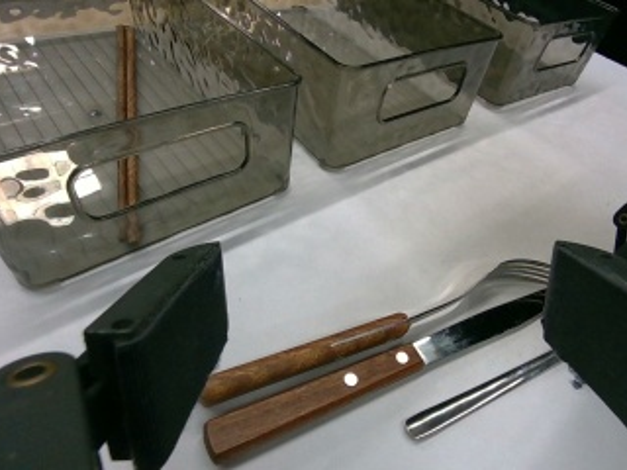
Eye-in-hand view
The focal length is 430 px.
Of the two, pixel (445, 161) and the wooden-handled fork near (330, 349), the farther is pixel (445, 161).
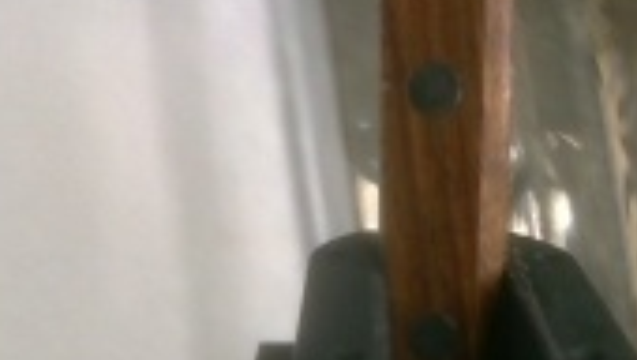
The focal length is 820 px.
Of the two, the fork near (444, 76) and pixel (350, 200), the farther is pixel (350, 200).
